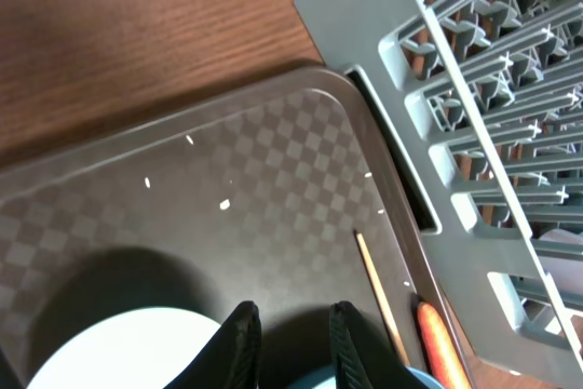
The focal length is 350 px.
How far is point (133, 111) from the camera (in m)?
0.230
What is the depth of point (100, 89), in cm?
22.3
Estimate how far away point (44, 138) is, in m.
0.211
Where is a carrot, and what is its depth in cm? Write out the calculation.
Position in the image: (446, 366)
Endpoints: (427, 353), (451, 343)
Apparent size = √((451 - 427)² + (353 - 343)²) = 26 px
Physical size ≈ 2.2 cm
Depth = focal length × physical size / apparent size = 350 × 2.2 / 26 = 29.6 cm
